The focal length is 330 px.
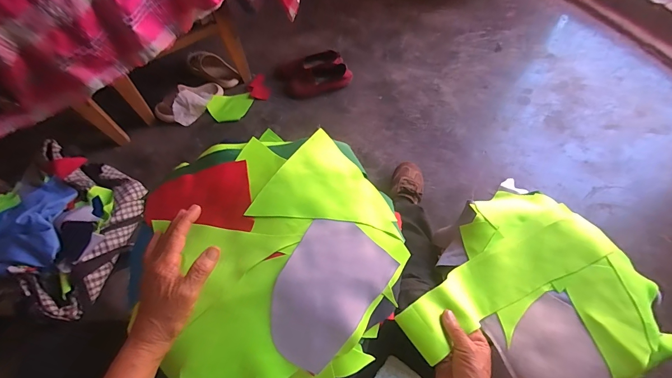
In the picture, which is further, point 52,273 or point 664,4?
point 664,4

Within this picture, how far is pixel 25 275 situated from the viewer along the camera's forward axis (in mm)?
781

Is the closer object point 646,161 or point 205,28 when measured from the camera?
point 205,28

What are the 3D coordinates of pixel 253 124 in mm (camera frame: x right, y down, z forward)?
(-277, -215, 1102)

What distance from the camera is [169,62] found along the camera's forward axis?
114.5 centimetres

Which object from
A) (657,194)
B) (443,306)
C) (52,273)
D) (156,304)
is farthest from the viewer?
(657,194)

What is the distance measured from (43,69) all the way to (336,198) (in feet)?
2.466

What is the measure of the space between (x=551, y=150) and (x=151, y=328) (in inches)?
45.49

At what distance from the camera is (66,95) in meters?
0.793

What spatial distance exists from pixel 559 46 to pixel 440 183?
2.598ft

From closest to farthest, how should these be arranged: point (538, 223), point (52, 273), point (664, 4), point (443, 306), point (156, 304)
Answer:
1. point (156, 304)
2. point (443, 306)
3. point (538, 223)
4. point (52, 273)
5. point (664, 4)

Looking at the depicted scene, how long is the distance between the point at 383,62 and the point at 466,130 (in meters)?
0.394

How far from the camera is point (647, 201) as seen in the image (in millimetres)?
995

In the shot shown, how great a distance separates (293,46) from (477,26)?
0.730m

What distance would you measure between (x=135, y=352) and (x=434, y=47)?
1287 millimetres

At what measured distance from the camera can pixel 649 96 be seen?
1.137 meters

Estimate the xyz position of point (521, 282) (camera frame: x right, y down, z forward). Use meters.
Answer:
(0.308, 0.155, 0.547)

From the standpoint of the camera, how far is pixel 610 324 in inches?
20.34

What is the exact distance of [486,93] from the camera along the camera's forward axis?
1145 millimetres

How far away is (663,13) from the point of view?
120.5 cm

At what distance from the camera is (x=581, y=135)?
1.070 m

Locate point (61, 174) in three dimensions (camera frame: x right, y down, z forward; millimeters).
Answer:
(-760, -41, 911)

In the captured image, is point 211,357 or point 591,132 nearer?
point 211,357
